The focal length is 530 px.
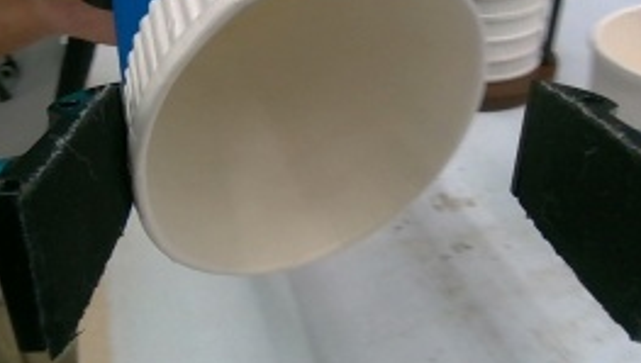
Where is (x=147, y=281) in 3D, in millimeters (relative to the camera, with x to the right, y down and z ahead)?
(-84, 48, 253)

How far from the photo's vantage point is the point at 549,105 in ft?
0.34

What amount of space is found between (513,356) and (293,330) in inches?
3.37

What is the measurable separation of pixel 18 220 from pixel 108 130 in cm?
3.0

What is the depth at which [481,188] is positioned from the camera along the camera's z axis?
285mm

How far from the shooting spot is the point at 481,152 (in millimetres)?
308

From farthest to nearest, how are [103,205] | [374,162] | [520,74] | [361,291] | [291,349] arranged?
[520,74] > [361,291] > [291,349] > [374,162] > [103,205]

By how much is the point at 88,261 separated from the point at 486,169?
248mm

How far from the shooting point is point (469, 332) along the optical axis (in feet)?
0.72

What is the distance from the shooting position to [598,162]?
0.09 meters

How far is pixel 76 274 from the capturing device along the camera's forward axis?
0.08 meters

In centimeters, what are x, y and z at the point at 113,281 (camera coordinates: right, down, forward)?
(-10.1, 4.9, 25.5)

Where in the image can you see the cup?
(303, 96)

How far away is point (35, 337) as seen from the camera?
7.4 centimetres

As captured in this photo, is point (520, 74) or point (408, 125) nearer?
point (408, 125)

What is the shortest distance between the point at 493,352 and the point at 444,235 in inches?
2.50

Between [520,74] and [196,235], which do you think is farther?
[520,74]

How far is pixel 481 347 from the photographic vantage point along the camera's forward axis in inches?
8.46
